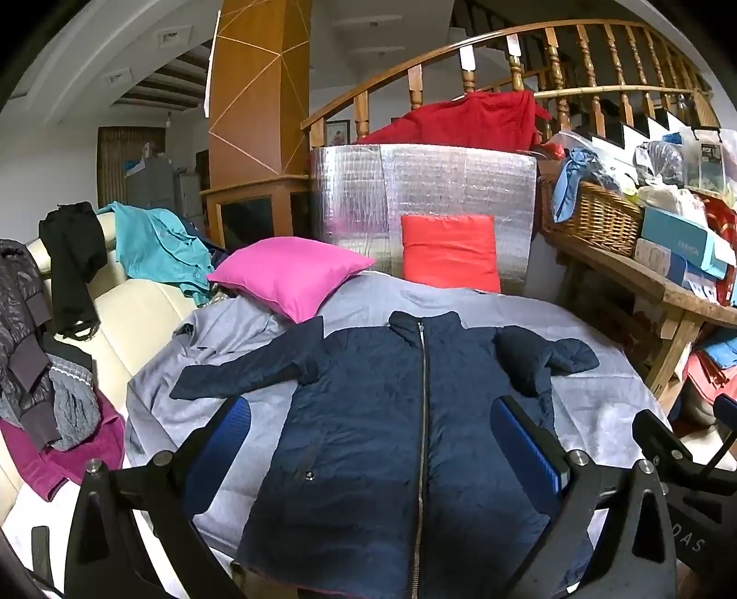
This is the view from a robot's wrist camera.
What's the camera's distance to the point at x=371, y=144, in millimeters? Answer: The estimated depth of the point at x=371, y=144 from the camera is 1073 millimeters.
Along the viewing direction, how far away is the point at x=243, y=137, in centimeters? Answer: From the viewpoint of this photo, the point at x=243, y=137 is 92.3 centimeters away.
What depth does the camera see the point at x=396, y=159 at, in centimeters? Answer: The point at x=396, y=159 sits 108.1 centimeters from the camera.
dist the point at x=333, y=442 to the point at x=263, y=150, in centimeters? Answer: Measured in 3D, the distance from the point at x=333, y=442 to the point at x=263, y=150 is 108.7 centimeters.
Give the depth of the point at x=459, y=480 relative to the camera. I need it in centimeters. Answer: The point at x=459, y=480 has a depth from the camera of 31.9 centimeters.
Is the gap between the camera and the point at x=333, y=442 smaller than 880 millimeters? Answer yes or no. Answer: yes
